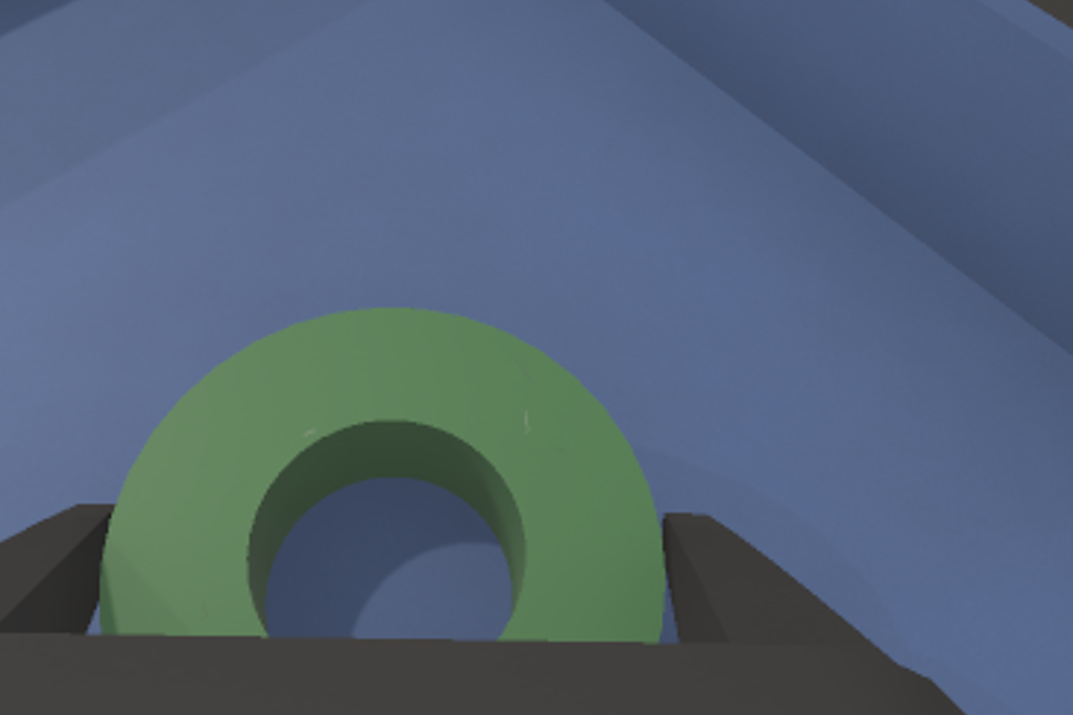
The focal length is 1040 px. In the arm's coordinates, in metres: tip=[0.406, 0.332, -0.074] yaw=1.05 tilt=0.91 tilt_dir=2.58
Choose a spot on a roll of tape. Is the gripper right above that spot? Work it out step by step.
Roll of tape: at (370, 426)
Where the gripper would land if lowered vertically: (393, 555)
Offset right in the image ≈ -0.004 m
Offset up in the image ≈ 0.011 m
Image right, in the arm's axes = (cos(yaw), sin(yaw)) = (cos(1.05), sin(1.05)) = (0.498, 0.867)
Image up, in the arm's axes = (-sin(yaw), cos(yaw)) = (-0.867, 0.498)
Move = offset right × image right + offset up × image up = -0.004 × (0.498, 0.867) + 0.011 × (-0.867, 0.498) = (-0.012, 0.002) m
New position = tip + move = (0.406, 0.332) + (-0.012, 0.002) = (0.394, 0.334) m
Distance to move = √((-0.012)² + 0.002²) = 0.012 m
Lined up (within 0.02 m)? 0.012 < 0.02, so yes
